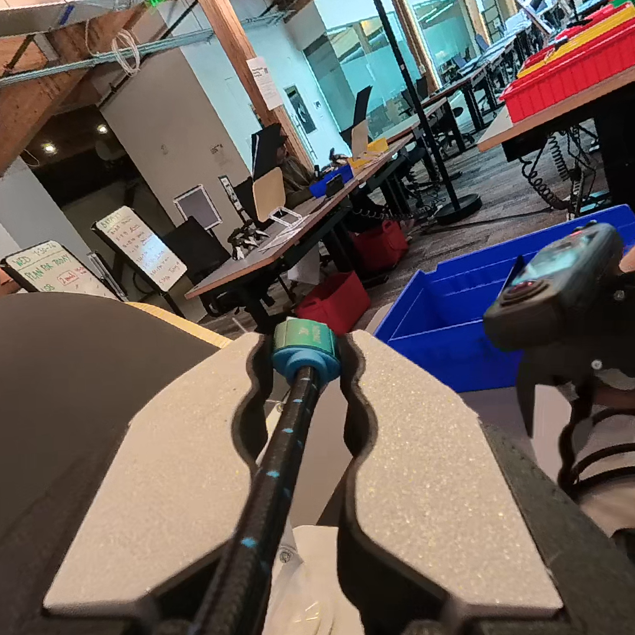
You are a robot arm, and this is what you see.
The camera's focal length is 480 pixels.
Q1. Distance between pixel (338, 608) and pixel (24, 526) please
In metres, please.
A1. 0.41 metres

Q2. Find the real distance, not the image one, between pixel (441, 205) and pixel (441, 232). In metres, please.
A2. 0.66 metres

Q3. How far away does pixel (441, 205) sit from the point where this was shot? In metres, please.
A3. 4.48 metres

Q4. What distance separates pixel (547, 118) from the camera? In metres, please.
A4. 1.67 metres

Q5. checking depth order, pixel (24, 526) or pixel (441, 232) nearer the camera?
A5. pixel (24, 526)

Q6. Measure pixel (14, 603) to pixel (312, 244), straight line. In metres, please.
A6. 2.81 metres

